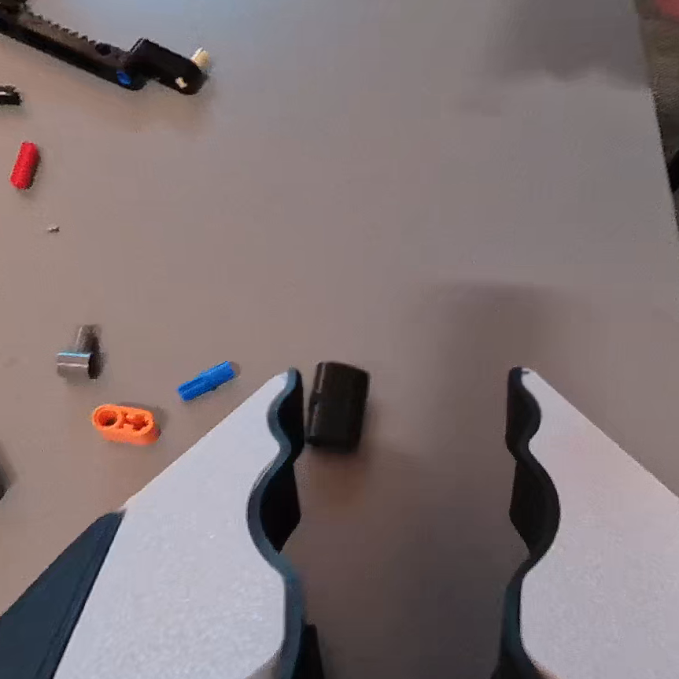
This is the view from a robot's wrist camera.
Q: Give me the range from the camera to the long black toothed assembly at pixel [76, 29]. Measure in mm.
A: 249 millimetres.
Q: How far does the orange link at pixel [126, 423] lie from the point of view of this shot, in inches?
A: 6.8 inches.
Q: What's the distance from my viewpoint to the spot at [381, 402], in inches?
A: 7.4 inches.
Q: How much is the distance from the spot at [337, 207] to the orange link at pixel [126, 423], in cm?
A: 9.9 centimetres.
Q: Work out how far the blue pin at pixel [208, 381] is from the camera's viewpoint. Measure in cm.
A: 18.1 centimetres.
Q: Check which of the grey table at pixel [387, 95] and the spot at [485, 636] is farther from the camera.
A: The grey table at pixel [387, 95].
